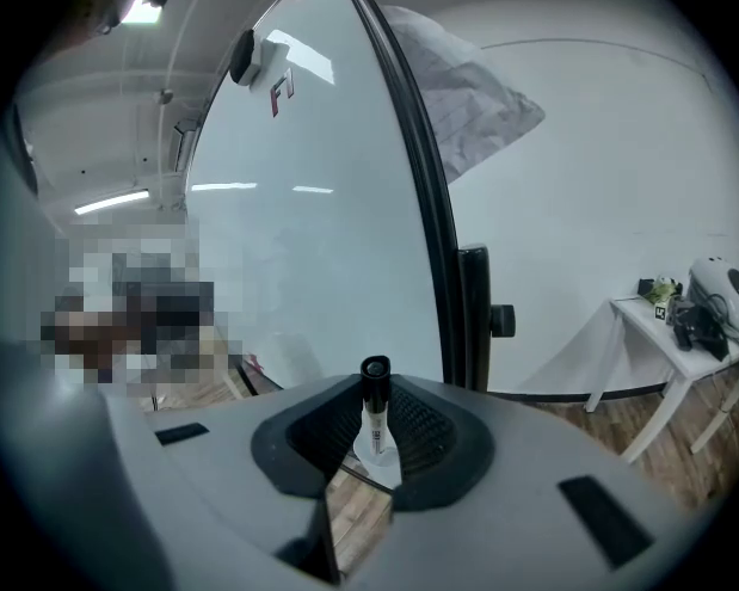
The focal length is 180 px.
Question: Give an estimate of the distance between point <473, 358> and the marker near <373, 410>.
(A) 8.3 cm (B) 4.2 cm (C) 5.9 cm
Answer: A

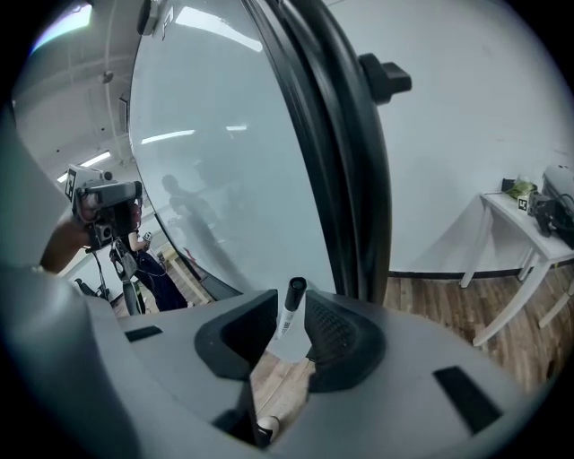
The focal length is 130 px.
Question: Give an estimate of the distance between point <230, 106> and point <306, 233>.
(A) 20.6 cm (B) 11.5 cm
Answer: B

